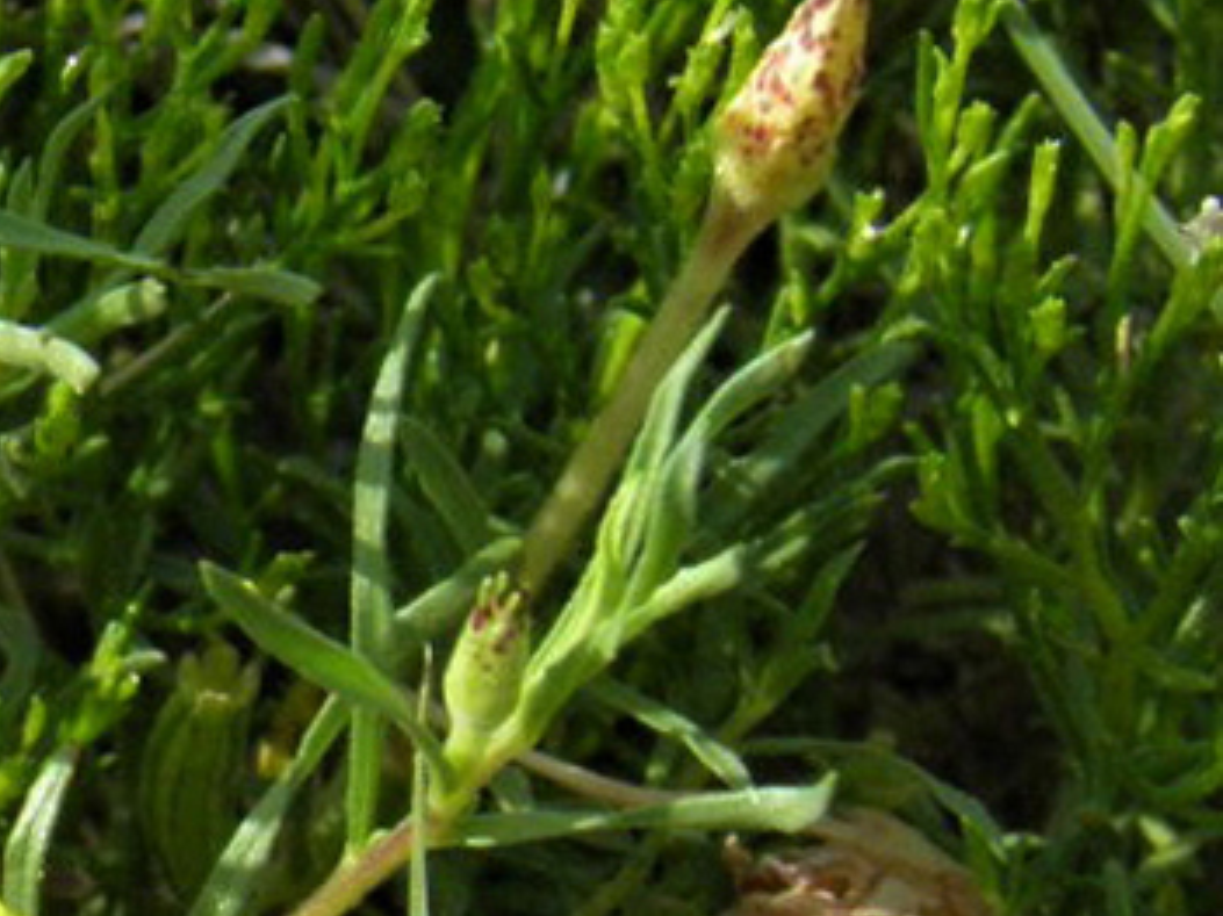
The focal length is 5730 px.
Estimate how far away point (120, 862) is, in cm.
27.4
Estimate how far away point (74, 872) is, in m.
0.275
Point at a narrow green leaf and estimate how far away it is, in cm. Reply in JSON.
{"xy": [374, 555], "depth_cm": 25.1}
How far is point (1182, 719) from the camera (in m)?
0.285
